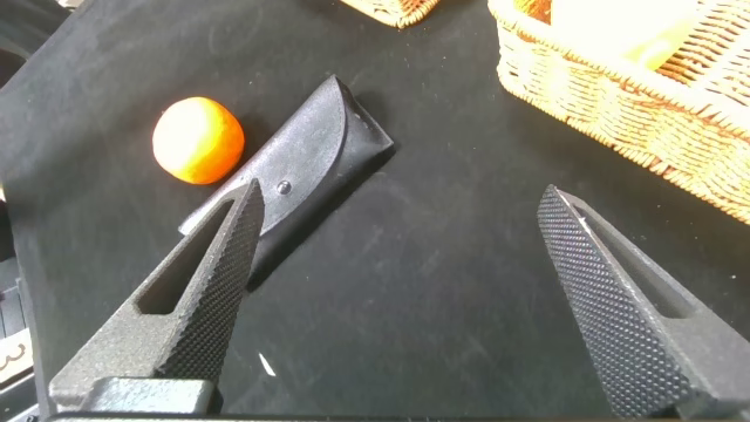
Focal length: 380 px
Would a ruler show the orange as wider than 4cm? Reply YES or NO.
YES
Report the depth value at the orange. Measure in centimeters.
Roughly 31.1cm
